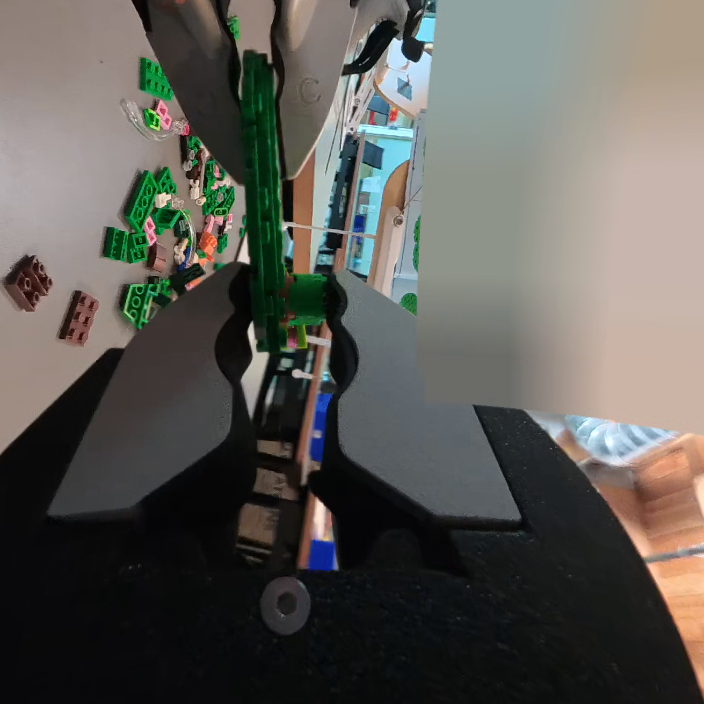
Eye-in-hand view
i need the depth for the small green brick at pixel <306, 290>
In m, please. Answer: 0.126 metres
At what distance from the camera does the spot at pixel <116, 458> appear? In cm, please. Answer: 6.7 centimetres
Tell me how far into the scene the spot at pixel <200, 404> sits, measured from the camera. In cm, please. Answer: 7.8 centimetres
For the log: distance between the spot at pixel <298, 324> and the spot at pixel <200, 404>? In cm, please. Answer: 5.8 centimetres
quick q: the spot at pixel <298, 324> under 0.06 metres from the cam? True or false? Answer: False
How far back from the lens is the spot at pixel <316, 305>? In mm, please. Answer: 127 millimetres
